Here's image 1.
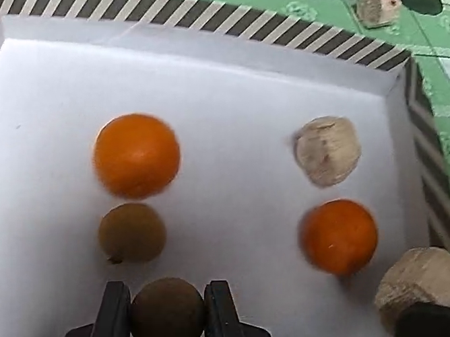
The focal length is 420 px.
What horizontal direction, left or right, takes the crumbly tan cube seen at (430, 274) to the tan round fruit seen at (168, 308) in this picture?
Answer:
left
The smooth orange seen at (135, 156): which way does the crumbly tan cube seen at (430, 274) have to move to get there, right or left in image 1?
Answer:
left
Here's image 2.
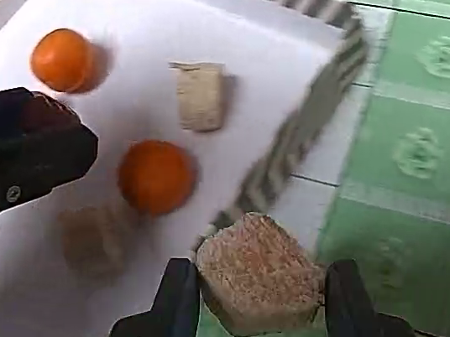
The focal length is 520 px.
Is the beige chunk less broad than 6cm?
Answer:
yes
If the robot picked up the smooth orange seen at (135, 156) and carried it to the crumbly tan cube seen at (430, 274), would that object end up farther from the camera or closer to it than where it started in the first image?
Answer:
closer
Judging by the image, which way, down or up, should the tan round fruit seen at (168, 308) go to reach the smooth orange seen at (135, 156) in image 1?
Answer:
up
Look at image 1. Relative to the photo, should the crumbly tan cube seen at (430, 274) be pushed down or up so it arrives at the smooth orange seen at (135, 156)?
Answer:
up
